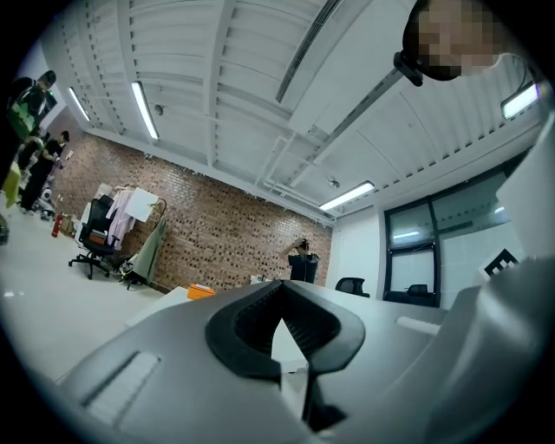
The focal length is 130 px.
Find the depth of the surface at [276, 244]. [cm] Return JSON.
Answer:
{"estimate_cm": 270.4}
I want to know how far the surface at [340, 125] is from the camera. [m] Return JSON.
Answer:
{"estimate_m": 1.420}
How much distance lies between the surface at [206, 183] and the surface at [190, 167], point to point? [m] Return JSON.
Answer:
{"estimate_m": 0.535}
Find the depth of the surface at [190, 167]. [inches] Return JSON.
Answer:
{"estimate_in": 93.0}
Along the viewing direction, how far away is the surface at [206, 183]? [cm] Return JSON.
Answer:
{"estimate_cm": 245.2}
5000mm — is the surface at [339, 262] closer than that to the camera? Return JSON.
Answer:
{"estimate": true}
